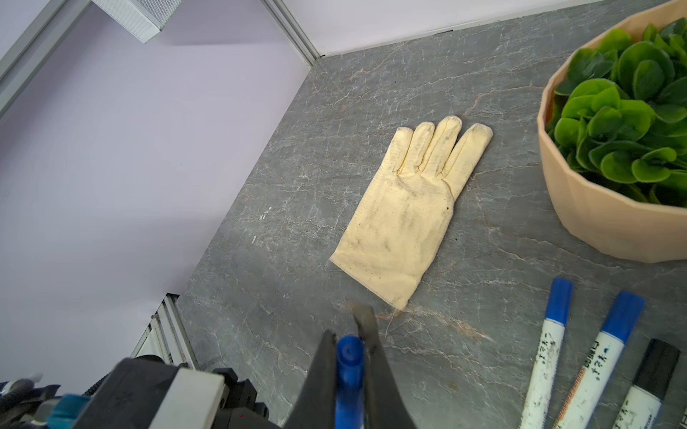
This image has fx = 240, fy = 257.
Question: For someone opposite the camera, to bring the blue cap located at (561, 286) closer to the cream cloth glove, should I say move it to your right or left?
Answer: Right

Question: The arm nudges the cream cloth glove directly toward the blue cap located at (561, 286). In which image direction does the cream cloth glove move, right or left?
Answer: Right

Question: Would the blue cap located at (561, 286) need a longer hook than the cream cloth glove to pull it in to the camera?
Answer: No

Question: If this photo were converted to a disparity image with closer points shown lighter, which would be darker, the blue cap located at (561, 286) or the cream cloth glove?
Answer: The cream cloth glove

